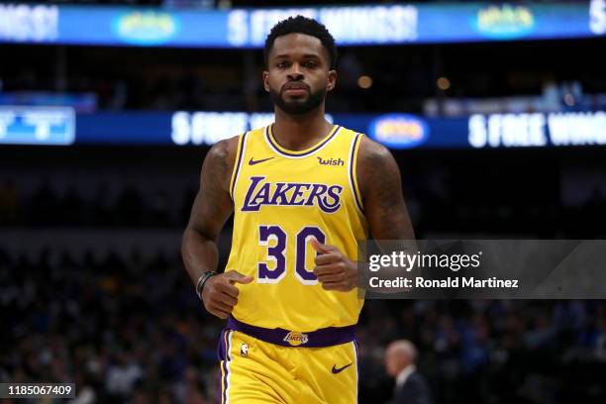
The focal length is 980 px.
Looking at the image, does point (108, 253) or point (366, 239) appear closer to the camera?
point (366, 239)

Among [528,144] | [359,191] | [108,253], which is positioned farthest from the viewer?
[108,253]

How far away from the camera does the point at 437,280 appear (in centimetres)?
401

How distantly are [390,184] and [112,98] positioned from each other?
13929 millimetres

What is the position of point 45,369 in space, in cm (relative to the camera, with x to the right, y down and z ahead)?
(-312, 203, 1189)

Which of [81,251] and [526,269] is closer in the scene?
[526,269]

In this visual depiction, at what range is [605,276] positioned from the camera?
4078 mm

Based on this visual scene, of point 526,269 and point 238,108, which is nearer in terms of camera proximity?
point 526,269

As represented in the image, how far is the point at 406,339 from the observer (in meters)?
13.0

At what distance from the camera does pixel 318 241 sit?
396cm

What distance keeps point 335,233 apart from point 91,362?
31.6ft

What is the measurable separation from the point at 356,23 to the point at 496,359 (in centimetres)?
670

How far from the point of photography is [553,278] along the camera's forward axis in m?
4.05

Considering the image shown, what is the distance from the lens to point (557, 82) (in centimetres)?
1983

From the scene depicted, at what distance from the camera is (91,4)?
1638cm

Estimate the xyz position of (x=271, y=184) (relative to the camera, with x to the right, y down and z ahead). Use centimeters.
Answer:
(-13, -7, 402)

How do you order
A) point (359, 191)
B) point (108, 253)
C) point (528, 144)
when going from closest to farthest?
point (359, 191) < point (528, 144) < point (108, 253)

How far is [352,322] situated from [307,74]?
1042mm

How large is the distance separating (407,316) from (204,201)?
402 inches

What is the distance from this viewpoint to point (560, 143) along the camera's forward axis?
1487 cm

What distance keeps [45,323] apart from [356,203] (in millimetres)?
12193

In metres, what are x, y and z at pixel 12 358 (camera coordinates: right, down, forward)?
(-3.82, 2.06, 12.91)

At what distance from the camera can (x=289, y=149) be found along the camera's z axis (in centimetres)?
415
